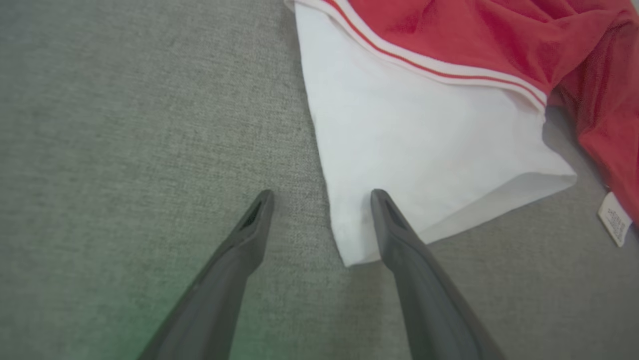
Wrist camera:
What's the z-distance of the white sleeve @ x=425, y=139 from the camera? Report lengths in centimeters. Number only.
13.0
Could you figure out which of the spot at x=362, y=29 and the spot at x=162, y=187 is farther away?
spot at x=362, y=29
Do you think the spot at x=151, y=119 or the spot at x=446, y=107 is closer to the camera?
spot at x=151, y=119
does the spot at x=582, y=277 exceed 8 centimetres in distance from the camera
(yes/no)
yes
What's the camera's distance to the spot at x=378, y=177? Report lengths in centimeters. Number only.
11.9
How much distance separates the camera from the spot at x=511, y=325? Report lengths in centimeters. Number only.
11.3
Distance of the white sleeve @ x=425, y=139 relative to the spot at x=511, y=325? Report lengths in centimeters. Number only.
10.1
